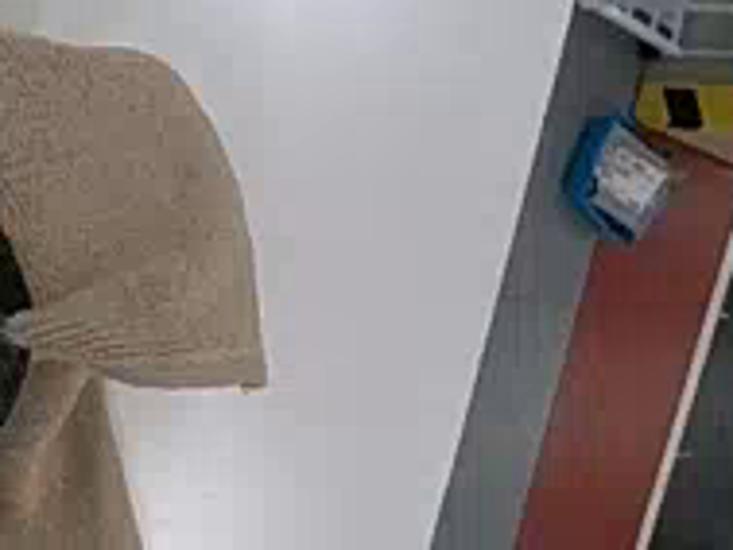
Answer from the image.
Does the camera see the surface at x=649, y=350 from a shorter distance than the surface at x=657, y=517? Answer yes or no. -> yes
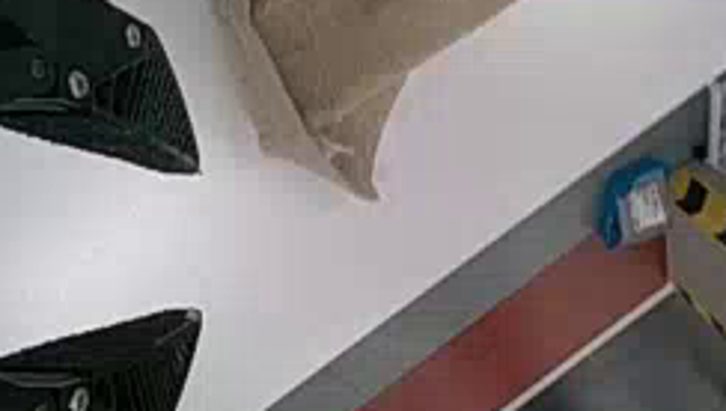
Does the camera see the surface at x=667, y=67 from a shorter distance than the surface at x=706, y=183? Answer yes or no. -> yes
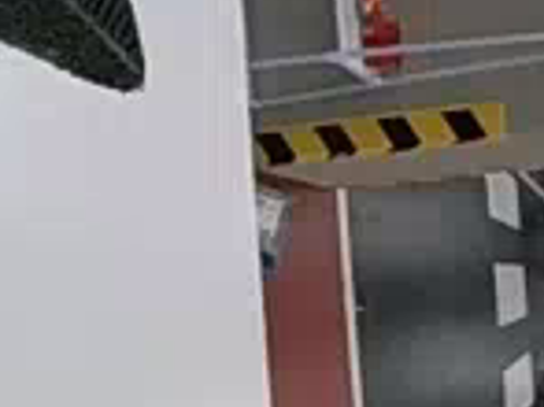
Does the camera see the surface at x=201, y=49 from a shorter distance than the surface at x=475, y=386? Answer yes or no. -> yes
